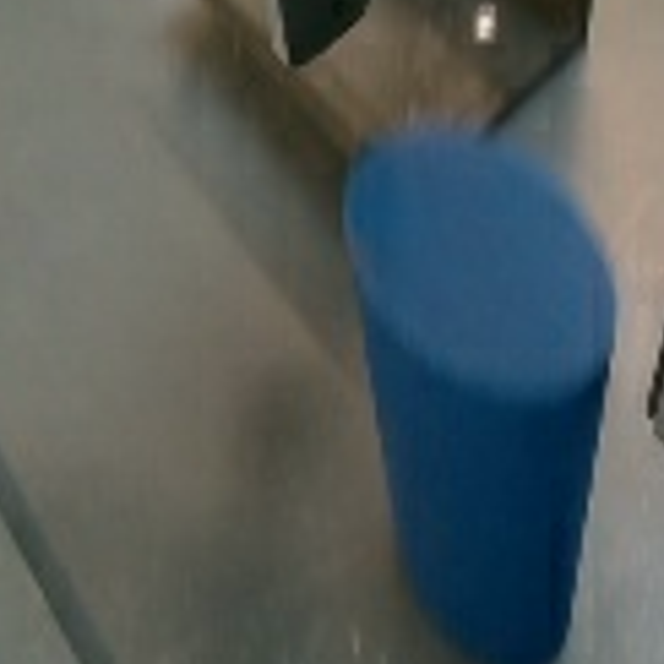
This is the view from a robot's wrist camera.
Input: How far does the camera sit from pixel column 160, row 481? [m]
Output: Its depth is about 0.252 m.
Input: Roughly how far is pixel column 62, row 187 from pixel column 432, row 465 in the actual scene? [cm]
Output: 19.9 cm
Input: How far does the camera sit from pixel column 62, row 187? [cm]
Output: It's 31.1 cm away.
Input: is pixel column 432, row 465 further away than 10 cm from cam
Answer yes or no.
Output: yes
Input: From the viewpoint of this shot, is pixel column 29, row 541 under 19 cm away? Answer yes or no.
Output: no
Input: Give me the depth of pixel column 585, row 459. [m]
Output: 0.148 m from the camera.
